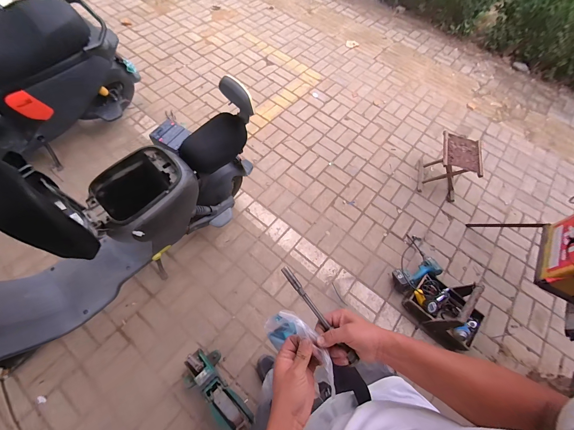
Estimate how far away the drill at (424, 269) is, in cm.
139.9
